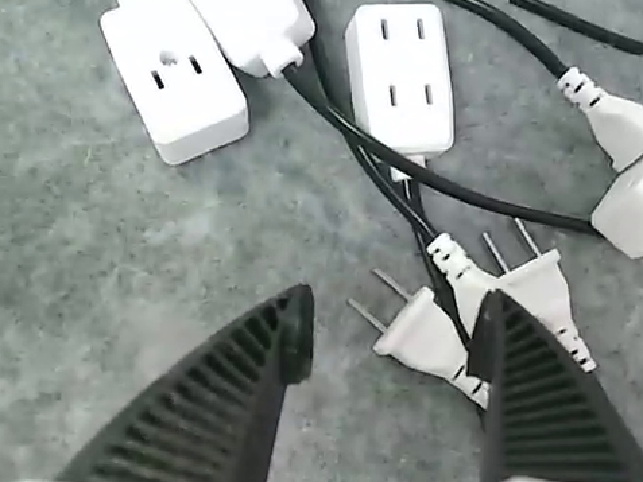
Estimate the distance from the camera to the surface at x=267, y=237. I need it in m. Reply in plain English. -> Estimated at 0.194 meters.
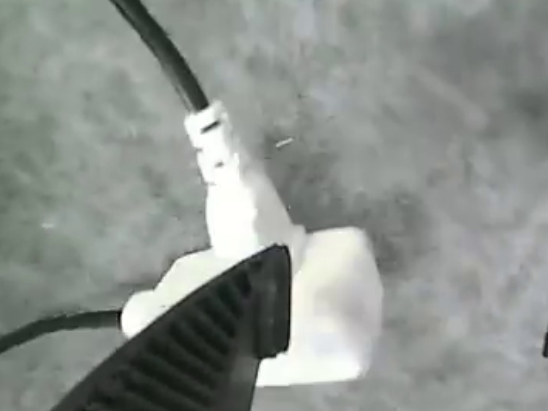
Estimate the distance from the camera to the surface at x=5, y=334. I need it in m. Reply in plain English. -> Estimated at 0.187 meters.
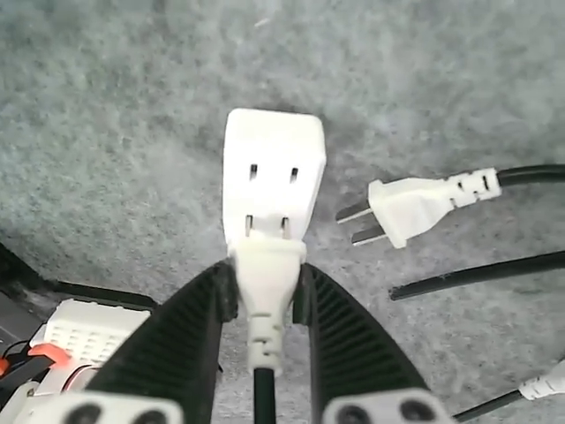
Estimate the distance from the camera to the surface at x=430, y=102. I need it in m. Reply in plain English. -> Estimated at 0.127 meters.
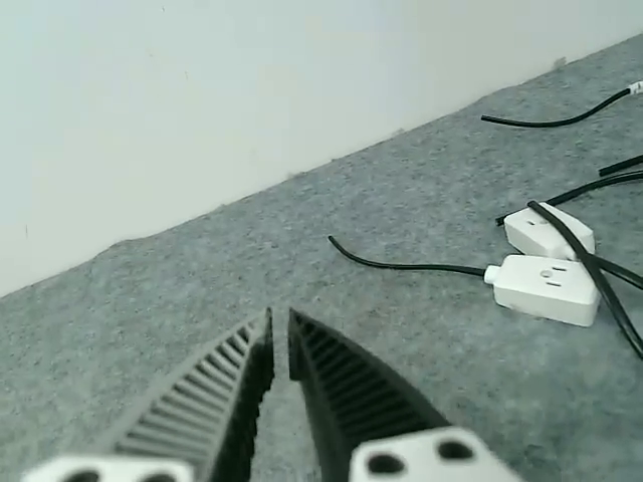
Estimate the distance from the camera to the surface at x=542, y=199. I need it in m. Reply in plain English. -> Estimated at 0.327 meters.
